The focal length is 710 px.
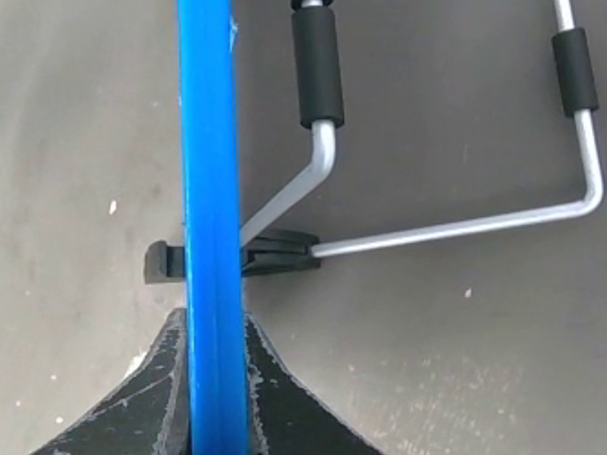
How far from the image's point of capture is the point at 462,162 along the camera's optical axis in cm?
25.7

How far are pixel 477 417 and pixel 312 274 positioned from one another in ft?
0.26

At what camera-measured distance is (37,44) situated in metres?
0.36

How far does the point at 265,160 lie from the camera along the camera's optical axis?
294 millimetres

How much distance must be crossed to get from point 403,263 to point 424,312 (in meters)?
0.02

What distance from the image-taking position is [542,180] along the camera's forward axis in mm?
244

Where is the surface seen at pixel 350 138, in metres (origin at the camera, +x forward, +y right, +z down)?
(0.277, 0.018, -0.034)

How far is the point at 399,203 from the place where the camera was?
0.27m

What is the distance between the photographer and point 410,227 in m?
0.26

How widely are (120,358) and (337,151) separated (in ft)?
0.46

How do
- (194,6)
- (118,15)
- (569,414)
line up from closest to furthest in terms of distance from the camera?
(194,6) → (569,414) → (118,15)

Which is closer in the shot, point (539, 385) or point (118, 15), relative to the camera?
point (539, 385)

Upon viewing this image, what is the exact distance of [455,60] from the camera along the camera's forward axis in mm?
261

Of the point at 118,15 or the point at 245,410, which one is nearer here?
the point at 245,410

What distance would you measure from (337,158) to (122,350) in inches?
5.28

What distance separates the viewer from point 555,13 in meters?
0.25

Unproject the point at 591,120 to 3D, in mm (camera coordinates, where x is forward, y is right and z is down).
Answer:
(239, 93, -35)
